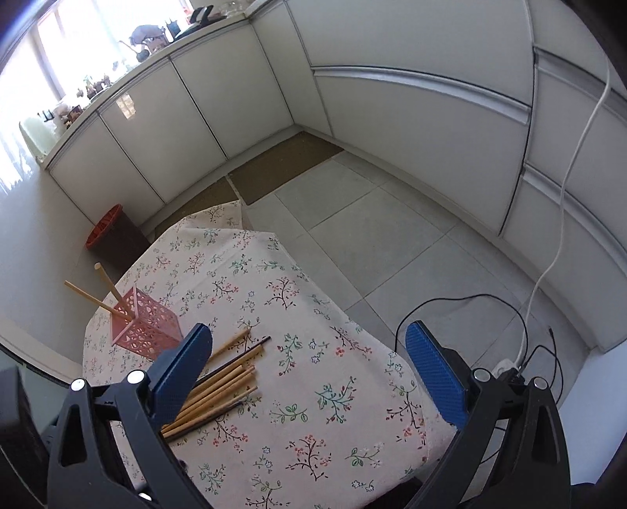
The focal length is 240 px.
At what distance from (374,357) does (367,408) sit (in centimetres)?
6.9

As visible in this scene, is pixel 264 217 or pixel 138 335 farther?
pixel 264 217

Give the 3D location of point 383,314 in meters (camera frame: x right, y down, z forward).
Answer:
(0.173, 0.131, 0.533)

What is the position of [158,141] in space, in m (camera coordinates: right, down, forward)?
(-0.706, -0.550, 0.871)

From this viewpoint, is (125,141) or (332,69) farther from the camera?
(125,141)

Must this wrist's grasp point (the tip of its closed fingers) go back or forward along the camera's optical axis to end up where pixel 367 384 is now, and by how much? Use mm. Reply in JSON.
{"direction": "forward", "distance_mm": 98}

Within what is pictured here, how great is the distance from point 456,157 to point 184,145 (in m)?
1.117

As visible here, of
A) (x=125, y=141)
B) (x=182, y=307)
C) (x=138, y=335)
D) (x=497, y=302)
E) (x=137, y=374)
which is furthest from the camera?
(x=125, y=141)

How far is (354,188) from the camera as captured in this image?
0.822 m

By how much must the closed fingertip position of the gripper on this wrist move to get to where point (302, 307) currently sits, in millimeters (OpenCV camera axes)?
(-10, 27, 180)

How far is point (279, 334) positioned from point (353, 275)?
363 mm

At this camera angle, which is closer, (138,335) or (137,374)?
(137,374)

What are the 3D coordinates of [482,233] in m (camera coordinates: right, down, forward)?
(0.475, -0.069, 0.537)

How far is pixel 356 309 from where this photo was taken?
0.565m

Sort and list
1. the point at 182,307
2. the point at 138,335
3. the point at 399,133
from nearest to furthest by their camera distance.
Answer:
the point at 138,335 → the point at 182,307 → the point at 399,133

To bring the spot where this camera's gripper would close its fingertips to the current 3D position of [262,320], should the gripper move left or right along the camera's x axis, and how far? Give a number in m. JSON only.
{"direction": "left", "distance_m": 0.064}

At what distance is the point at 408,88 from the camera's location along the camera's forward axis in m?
0.416

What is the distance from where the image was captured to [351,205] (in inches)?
30.39

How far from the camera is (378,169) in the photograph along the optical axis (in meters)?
0.850

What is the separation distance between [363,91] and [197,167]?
885 mm

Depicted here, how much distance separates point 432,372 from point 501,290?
0.564m

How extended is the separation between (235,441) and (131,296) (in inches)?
10.32

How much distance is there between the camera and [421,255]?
1.928 feet

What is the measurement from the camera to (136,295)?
0.283m

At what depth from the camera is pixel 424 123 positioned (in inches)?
17.96

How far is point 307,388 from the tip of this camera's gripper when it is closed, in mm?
159

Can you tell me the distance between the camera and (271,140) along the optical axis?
118.7 cm
